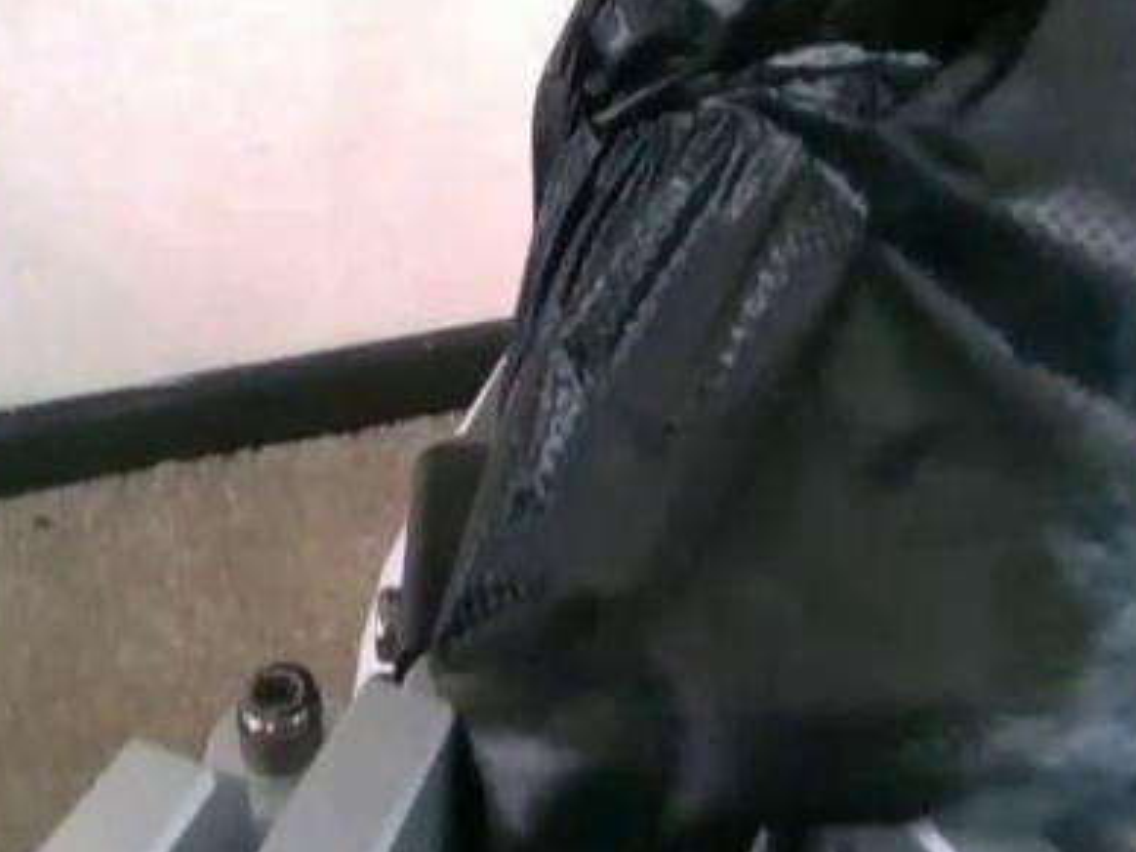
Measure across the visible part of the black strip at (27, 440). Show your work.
Actual size ≈ 4.2 cm
Edges: (21, 407), (37, 488)
Apparent size = √((37 − 21)² + (488 − 407)²) = 83 px
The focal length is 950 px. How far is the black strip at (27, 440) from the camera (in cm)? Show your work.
Depth = focal length × actual size ÷ apparent size = 950 × 4.2 ÷ 83 = 48.1 cm
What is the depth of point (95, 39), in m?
0.375
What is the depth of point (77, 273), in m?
0.447
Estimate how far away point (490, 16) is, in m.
0.424
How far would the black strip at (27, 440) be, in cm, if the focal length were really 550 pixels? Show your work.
Depth = focal length × actual size ÷ apparent size = 550 × 4.2 ÷ 83 = 27.8 cm
